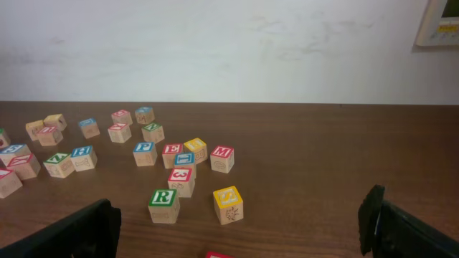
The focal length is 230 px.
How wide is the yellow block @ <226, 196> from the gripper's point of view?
about 0.029 m

